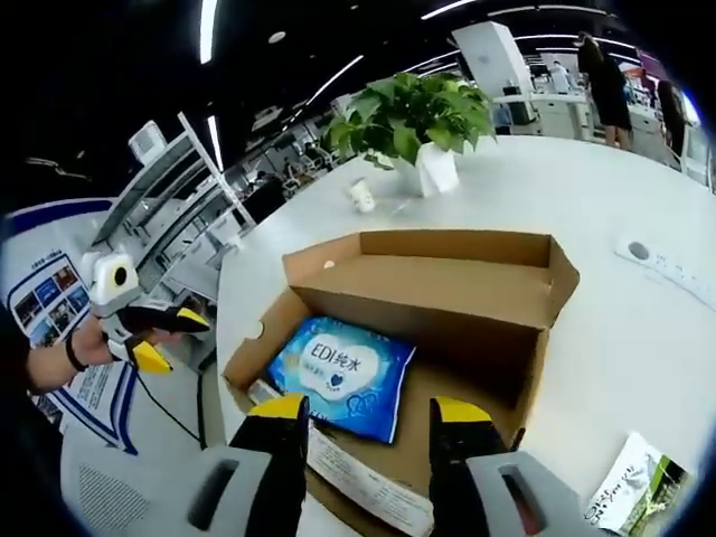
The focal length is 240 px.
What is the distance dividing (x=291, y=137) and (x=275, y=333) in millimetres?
5883

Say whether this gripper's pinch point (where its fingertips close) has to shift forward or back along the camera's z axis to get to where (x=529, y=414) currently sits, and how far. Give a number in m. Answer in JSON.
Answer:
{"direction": "back", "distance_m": 0.041}

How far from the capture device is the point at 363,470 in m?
0.125

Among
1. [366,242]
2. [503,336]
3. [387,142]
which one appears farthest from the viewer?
[387,142]

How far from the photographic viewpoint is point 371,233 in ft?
1.221

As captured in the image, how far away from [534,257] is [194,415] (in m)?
2.136

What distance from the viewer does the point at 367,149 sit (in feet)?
1.516

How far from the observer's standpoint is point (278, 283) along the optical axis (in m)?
0.550

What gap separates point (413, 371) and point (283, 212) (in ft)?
4.029

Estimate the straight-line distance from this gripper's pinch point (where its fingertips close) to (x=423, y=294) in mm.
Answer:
94

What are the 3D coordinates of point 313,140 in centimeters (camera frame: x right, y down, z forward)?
(-132.4, -359.8, 484.8)

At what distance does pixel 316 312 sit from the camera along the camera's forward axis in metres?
0.324

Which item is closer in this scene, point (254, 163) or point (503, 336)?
point (503, 336)

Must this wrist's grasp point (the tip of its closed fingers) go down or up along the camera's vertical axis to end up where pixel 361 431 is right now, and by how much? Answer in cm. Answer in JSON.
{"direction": "down", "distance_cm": 8.0}

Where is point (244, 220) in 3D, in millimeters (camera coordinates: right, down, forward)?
(-1122, -608, 1877)

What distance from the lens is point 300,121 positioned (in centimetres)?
446.9

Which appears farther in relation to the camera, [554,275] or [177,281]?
[177,281]

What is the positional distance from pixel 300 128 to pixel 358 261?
5.891 m

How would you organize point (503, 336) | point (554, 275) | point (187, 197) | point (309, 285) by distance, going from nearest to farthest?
point (503, 336) < point (554, 275) < point (309, 285) < point (187, 197)

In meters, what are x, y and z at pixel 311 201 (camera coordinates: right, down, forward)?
(-0.267, -0.406, 1.043)

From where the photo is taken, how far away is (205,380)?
173.0 cm

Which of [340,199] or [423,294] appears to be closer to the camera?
[423,294]

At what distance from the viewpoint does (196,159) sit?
6.641 ft

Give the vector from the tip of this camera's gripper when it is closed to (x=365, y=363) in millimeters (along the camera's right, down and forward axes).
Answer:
(-14, 24, 112)

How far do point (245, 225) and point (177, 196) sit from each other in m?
1.859

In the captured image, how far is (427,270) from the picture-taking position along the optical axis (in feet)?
0.863

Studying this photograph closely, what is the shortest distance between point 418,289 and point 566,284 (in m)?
0.130
